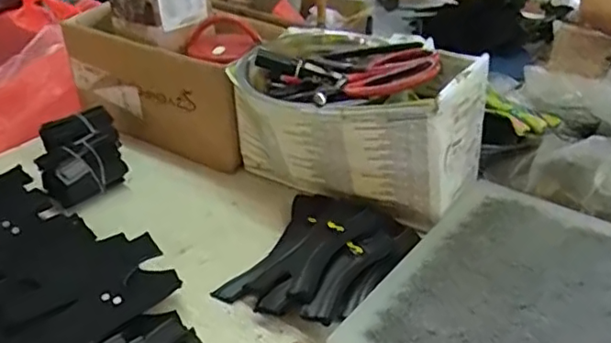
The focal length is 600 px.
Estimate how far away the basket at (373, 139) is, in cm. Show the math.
Opposite edges: (237, 129), (482, 129)
True size ≈ 27.5 cm
Apparent size = 482 − 237 = 245 px
Depth = focal length × true size / apparent size = 600 × 27.5 / 245 = 67.3 cm
